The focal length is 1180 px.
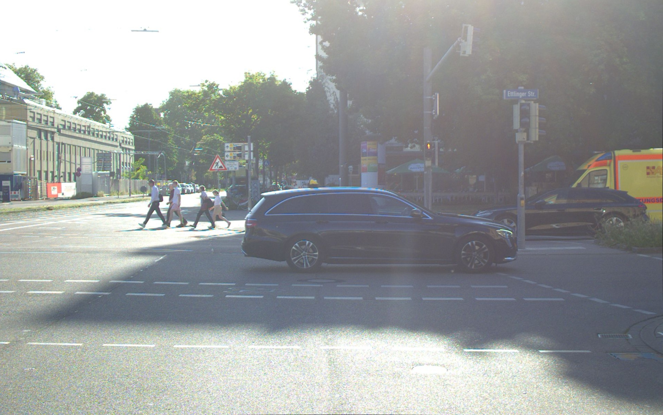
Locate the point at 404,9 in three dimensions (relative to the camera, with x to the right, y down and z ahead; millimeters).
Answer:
(3110, -7895, 48616)

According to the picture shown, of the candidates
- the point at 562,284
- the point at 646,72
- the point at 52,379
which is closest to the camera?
the point at 52,379

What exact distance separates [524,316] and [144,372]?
6.21 metres

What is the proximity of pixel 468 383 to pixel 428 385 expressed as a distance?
1.13 feet

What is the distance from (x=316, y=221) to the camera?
20.4 m

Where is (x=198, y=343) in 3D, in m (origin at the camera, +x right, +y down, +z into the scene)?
(-1.30, 1.39, 11.76)

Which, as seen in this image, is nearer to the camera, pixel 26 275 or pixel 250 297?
pixel 250 297

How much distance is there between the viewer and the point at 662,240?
24.5 meters

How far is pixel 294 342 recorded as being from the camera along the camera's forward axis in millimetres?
11878

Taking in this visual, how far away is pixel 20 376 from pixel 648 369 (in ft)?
17.7

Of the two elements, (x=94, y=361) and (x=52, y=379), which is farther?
(x=94, y=361)

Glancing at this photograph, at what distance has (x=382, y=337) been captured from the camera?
12.6 metres

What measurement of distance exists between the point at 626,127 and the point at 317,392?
39.2 metres

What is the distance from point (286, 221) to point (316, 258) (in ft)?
2.67

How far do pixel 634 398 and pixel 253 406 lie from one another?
9.78ft

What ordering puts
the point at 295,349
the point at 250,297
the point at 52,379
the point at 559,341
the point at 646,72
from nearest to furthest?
the point at 52,379, the point at 295,349, the point at 559,341, the point at 250,297, the point at 646,72

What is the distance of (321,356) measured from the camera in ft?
36.5

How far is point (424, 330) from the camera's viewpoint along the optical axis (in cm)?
1305

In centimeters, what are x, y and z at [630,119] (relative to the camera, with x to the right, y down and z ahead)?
(1117, -308, 4393)

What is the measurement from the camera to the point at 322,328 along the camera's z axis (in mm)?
13085

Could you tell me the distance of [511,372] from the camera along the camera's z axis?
10.3 meters

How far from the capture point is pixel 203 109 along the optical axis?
7895cm

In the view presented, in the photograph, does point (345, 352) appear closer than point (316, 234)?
Yes
